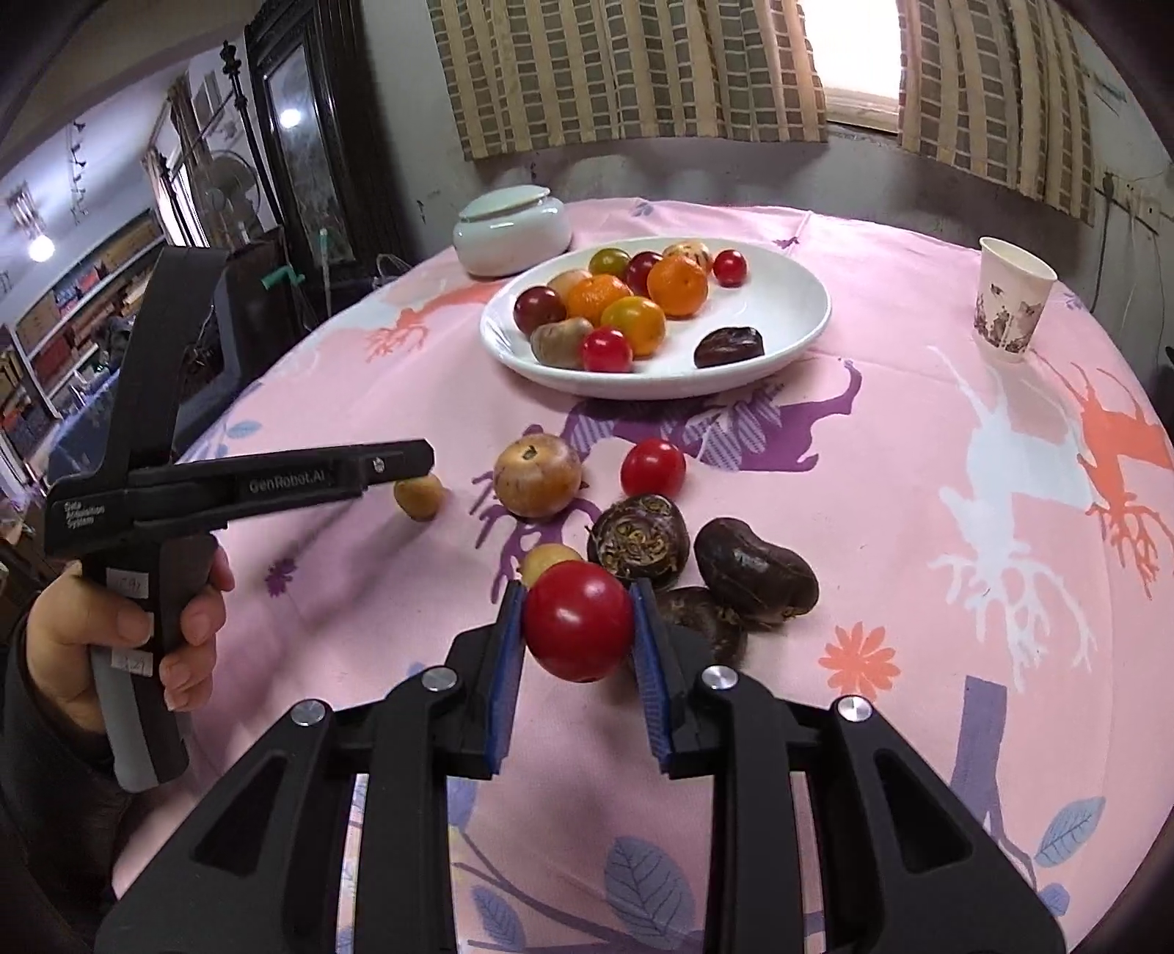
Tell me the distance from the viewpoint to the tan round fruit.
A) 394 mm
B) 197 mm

B

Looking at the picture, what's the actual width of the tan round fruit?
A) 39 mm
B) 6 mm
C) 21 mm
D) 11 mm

A

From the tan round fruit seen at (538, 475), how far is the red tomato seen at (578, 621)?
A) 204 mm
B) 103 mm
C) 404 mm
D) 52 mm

B

